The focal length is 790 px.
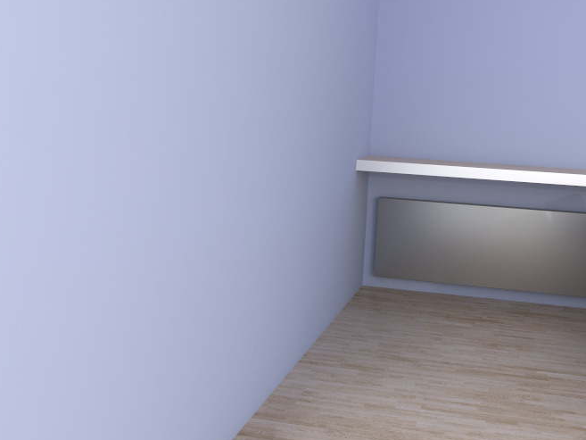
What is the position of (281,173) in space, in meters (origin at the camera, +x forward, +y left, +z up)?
(3.04, 0.04, 0.18)

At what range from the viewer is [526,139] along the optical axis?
186 inches

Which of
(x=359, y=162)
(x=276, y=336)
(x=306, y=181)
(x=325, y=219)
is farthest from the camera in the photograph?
(x=359, y=162)

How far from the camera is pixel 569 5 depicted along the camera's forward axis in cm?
457

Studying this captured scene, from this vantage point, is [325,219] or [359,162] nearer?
[325,219]

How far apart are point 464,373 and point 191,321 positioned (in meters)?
1.66

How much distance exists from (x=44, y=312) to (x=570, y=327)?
3454 millimetres

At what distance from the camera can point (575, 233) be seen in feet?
15.3

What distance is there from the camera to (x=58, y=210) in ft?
5.06

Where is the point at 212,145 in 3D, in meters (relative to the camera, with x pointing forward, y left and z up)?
(2.31, 0.23, 0.22)

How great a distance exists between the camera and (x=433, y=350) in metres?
3.82

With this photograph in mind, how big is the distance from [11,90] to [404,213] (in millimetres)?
3736

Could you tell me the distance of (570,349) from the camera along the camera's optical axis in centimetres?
392

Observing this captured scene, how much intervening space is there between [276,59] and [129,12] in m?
1.16

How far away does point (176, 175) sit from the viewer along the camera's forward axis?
6.80 ft

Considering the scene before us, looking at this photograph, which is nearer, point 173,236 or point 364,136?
point 173,236

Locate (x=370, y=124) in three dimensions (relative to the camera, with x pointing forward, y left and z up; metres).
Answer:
(4.92, -0.49, 0.60)

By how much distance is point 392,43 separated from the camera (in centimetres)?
486

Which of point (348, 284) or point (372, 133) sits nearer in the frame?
point (348, 284)

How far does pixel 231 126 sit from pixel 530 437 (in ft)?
5.07

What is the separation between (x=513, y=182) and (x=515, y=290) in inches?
26.3

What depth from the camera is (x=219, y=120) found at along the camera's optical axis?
2.35 meters

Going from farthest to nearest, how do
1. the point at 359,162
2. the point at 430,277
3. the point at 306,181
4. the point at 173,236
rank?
1. the point at 430,277
2. the point at 359,162
3. the point at 306,181
4. the point at 173,236
